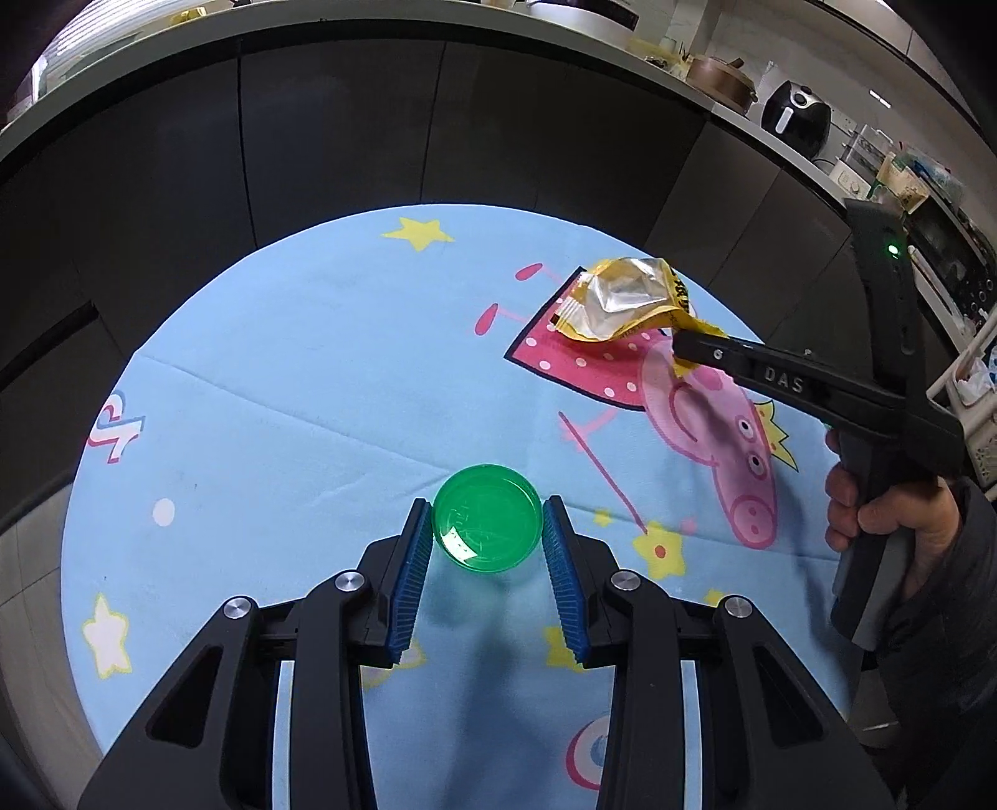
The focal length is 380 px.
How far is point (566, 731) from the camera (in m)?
0.11
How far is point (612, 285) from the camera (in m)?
0.22
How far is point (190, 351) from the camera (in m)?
0.17
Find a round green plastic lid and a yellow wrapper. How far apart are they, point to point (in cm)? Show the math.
Round green plastic lid: at (486, 510), depth ≈ 12.2 cm
Yellow wrapper: at (621, 296), depth ≈ 21.4 cm
Offset across the image ≈ 13.1 cm
Depth offset = 21.4 - 12.2 = 9.2 cm
Distance = √(offset across the image² + depth offset²) = √(13.1² + 9.2²) = 16.0 cm
